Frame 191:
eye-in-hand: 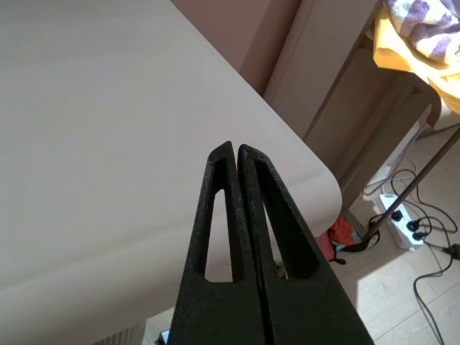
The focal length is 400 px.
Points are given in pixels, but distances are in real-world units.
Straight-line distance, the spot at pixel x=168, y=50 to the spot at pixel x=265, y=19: 17.8 in.
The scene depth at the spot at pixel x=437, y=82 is 25.3 in.
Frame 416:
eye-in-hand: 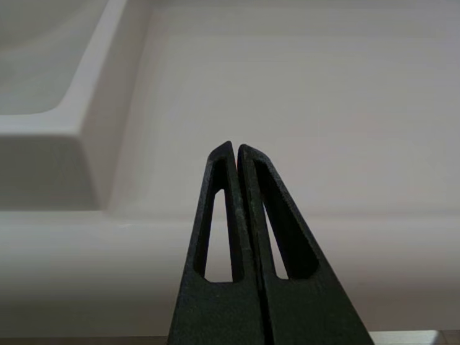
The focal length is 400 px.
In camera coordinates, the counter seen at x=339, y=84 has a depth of 12.7 in.
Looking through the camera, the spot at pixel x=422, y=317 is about 8.7 in away.
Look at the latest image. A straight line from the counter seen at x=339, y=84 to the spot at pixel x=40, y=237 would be 9.7 in long.
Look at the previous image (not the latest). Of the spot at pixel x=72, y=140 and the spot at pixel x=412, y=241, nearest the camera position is the spot at pixel x=72, y=140.
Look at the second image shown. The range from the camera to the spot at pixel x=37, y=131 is 7.1 in.
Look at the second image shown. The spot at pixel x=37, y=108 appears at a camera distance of 13.6 in.
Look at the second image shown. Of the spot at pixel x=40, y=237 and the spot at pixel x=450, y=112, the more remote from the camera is the spot at pixel x=450, y=112.
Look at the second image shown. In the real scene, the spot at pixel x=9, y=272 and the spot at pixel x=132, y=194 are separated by 2.9 in, point to point.
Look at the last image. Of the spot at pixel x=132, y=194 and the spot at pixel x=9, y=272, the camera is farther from the spot at pixel x=132, y=194.
